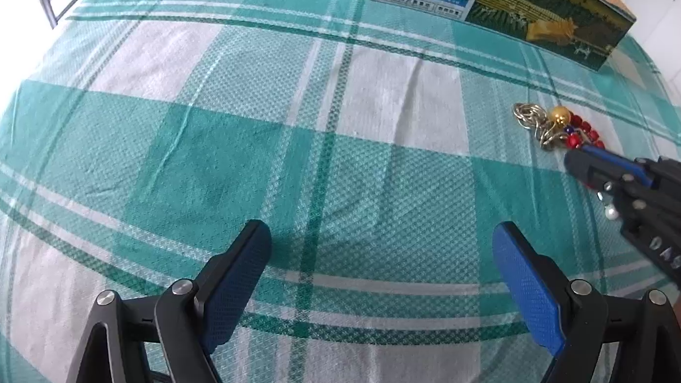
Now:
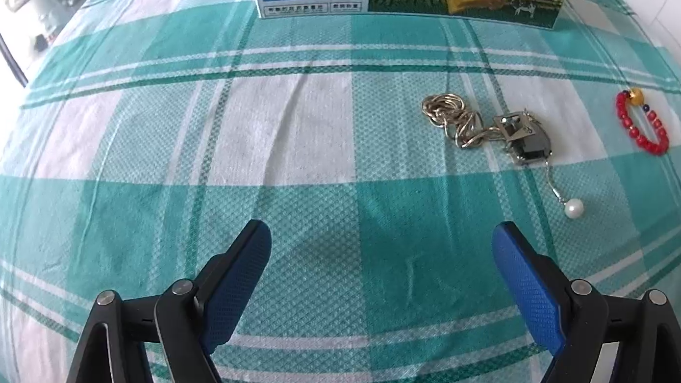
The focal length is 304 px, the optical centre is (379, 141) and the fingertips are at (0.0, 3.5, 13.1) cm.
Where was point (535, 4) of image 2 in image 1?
[591, 48]
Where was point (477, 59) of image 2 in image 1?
[547, 83]
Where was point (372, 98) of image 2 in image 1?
[477, 94]
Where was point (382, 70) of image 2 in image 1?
[481, 73]
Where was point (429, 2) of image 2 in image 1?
[514, 26]
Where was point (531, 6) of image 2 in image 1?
[587, 49]
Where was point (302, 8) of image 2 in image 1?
[412, 1]
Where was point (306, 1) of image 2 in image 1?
out of view
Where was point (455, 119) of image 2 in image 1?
[541, 124]
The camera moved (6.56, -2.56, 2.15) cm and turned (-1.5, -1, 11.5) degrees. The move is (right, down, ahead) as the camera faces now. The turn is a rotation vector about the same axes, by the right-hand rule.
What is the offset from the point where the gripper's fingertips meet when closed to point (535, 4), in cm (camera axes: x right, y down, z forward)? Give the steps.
In image 1: (591, 48)
Lens distortion: too large to triangulate
Estimated depth ≈ 22.6 cm
Right of the camera ≈ 14.0 cm
Down from the camera ≈ -12.3 cm
Offset = (right, down, depth) − fingertips = (14.0, -12.3, 22.6) − (0.0, 3.5, 13.1) = (14.0, -15.8, 9.5) cm
Between the fingers? no
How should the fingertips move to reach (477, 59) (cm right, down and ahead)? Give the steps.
In image 1: (547, 83)
Lens distortion: too large to triangulate
Estimated depth ≈ 20.6 cm
Right of the camera ≈ 7.1 cm
Down from the camera ≈ -5.9 cm
Offset = (right, down, depth) − fingertips = (7.1, -5.9, 20.6) − (0.0, 3.5, 13.1) = (7.1, -9.4, 7.5) cm
Between the fingers? no
